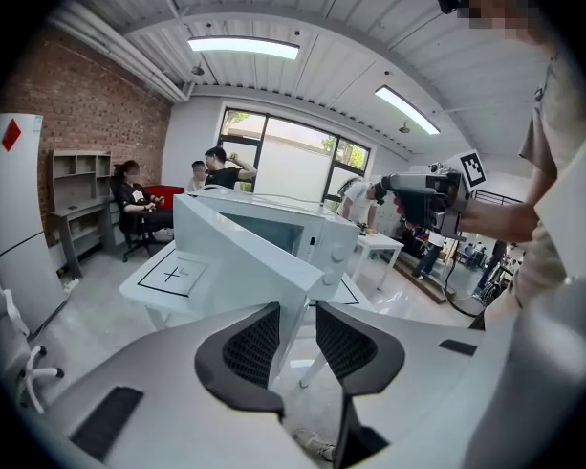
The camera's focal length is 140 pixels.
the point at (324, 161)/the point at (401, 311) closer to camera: The point at (401, 311).
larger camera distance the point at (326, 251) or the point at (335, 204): The point at (335, 204).
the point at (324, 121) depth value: 2.60m.
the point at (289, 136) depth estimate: 2.87m.
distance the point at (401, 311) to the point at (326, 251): 2.20m.
